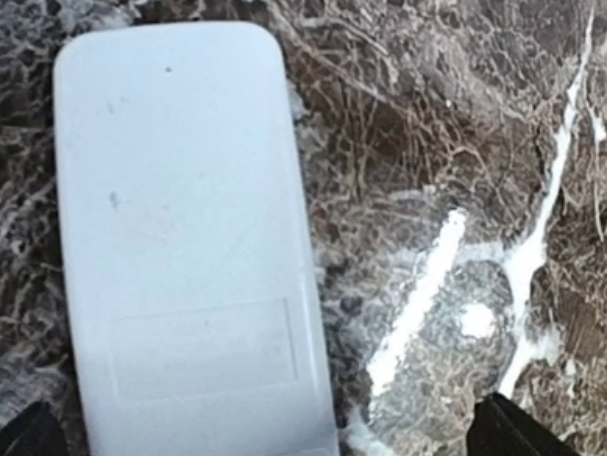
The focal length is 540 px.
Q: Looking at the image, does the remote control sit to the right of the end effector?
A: Nope
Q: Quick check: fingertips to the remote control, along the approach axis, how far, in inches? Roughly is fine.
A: 1
